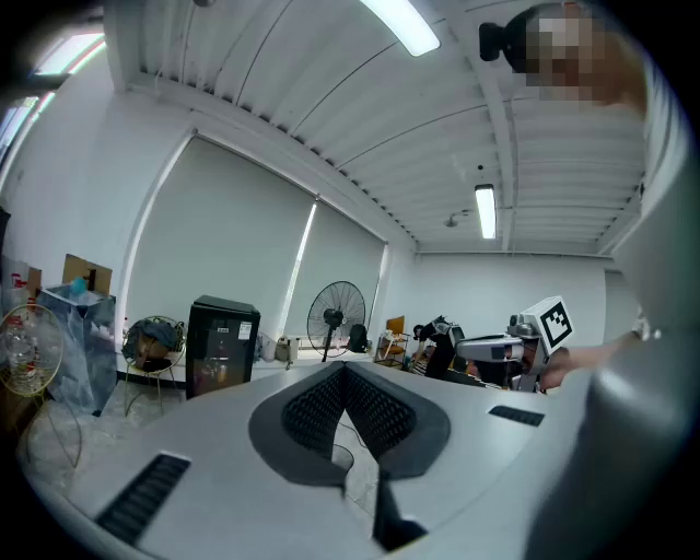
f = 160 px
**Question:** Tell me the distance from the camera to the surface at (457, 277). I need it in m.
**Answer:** 3.09

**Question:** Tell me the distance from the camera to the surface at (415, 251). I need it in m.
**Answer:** 3.73

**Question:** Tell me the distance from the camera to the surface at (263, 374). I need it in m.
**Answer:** 1.59

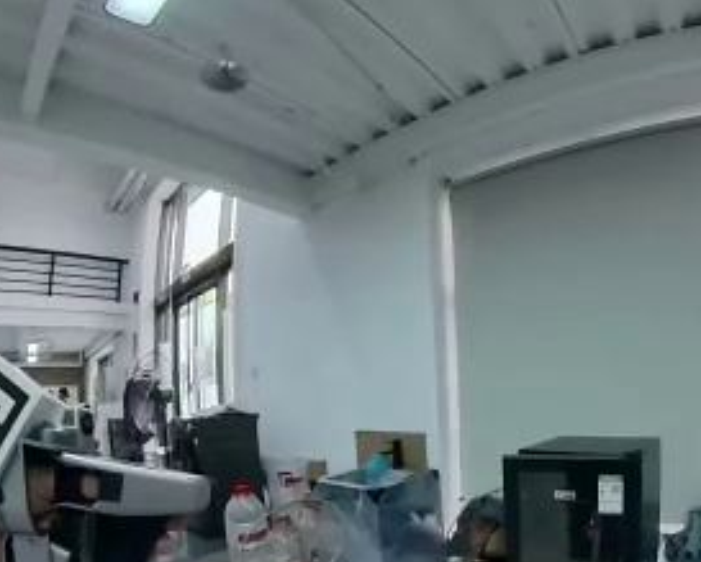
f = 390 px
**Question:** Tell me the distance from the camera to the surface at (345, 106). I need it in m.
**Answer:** 2.38

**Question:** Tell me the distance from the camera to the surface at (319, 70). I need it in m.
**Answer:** 2.09

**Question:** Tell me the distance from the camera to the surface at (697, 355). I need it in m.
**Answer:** 1.26

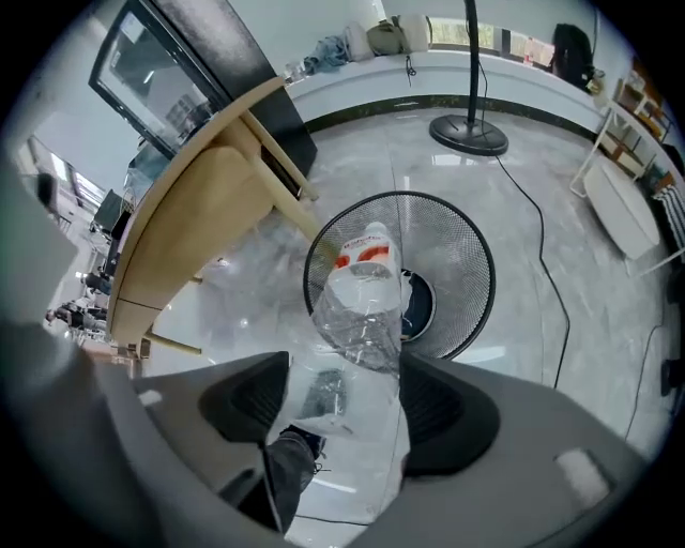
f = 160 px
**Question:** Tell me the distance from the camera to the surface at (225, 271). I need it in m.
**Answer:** 0.72

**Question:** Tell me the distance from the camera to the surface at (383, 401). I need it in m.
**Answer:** 0.34

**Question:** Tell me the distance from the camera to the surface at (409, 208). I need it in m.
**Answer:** 0.22

